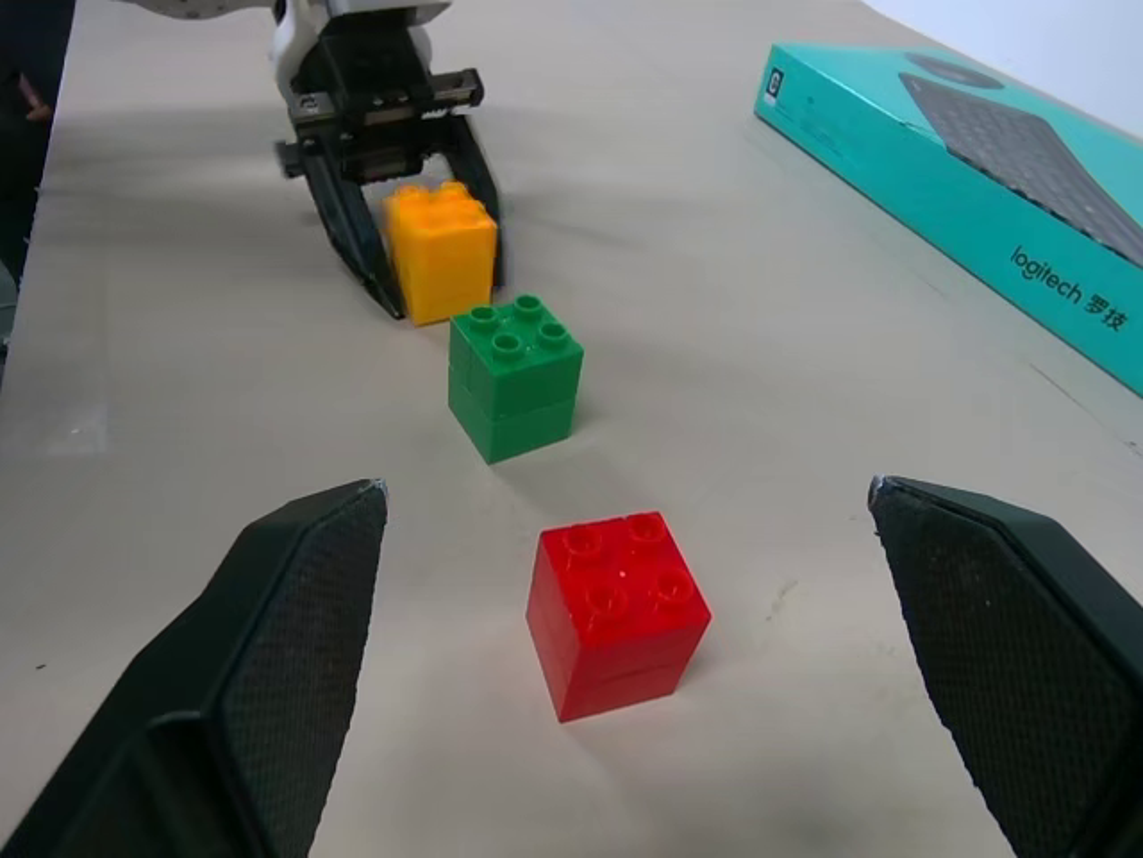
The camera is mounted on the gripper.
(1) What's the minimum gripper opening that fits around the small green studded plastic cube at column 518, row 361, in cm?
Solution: 4.0 cm.
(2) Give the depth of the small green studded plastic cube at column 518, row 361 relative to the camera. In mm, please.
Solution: 204 mm.
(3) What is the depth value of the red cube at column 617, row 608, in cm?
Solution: 14.7 cm.
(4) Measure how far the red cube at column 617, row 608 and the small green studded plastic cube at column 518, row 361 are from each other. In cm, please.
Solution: 8.4 cm.
